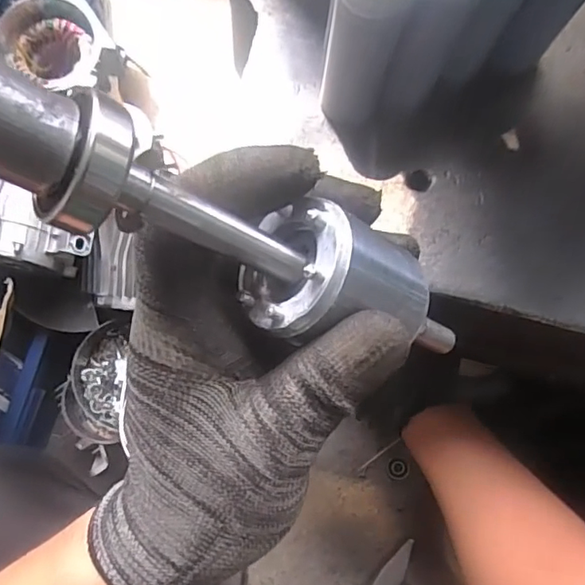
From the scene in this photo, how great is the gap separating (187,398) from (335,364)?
4.7cm

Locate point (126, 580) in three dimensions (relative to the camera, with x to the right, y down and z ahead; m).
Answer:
(-0.061, 0.106, 0.178)

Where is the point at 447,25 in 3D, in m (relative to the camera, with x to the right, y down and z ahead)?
(0.076, -0.127, 0.298)

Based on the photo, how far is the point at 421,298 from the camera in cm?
19.0

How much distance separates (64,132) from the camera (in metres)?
0.118

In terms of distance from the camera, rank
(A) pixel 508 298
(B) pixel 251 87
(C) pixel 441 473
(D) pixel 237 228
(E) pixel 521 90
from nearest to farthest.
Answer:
(D) pixel 237 228 → (A) pixel 508 298 → (E) pixel 521 90 → (C) pixel 441 473 → (B) pixel 251 87

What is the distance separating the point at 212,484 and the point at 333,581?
61.1 centimetres

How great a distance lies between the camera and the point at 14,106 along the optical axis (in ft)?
0.368

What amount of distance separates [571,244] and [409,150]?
0.111 meters

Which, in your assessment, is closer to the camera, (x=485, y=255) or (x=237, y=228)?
(x=237, y=228)

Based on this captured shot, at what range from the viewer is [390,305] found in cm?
18.1

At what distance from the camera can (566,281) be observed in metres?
0.325

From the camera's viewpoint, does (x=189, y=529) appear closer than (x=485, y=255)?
Yes

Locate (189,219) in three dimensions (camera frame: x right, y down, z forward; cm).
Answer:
(-2.8, -1.8, 14.8)

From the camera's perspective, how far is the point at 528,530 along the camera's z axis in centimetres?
32.4

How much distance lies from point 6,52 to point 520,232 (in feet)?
1.600

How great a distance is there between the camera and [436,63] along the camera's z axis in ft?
1.074

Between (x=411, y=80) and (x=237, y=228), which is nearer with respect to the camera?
(x=237, y=228)

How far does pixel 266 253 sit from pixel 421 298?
0.060 m

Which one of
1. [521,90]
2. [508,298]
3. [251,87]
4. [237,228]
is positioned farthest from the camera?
[251,87]

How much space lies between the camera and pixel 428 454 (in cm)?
43.2

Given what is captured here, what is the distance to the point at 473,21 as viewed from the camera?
11.93 inches

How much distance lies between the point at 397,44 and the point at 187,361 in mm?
213
